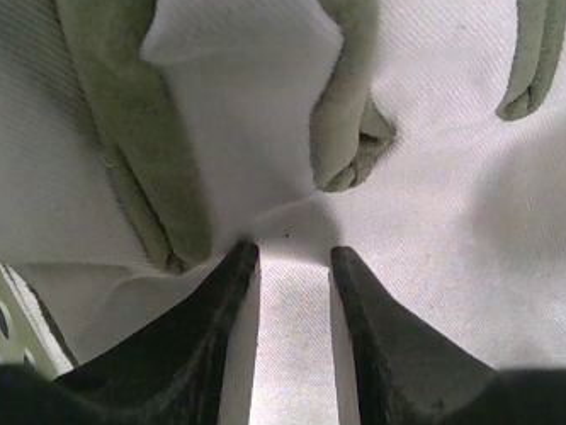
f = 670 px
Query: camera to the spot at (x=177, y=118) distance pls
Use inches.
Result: 3.8 inches from the camera.
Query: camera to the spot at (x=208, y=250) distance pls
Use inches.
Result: 5.0 inches from the camera.
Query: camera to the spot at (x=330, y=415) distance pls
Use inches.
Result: 6.5 inches from the camera.
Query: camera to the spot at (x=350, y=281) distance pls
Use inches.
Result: 4.6 inches from the camera.
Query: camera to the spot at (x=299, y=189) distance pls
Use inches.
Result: 4.9 inches from the camera.
